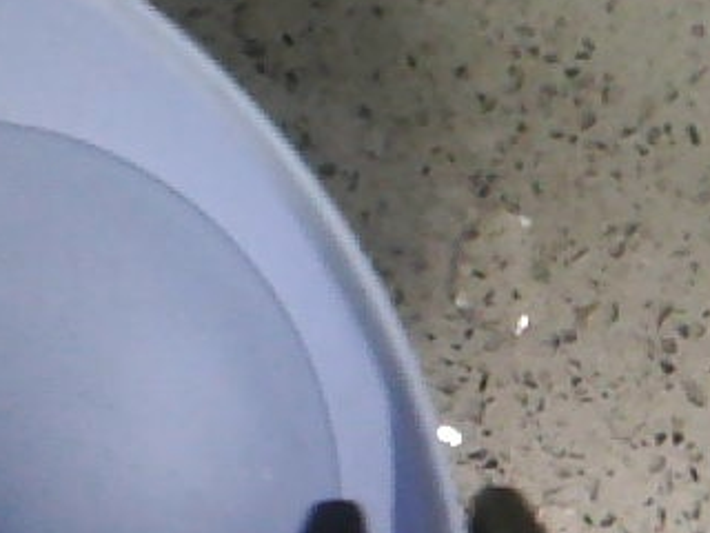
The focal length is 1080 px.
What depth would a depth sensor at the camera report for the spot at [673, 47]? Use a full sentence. The camera depth at the spot at [673, 47] is 16.1cm.
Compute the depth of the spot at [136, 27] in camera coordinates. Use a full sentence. The picture puts the spot at [136, 27] at a depth of 14.2cm.
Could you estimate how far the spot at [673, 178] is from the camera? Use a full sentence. The picture puts the spot at [673, 178] at a depth of 16.2cm.
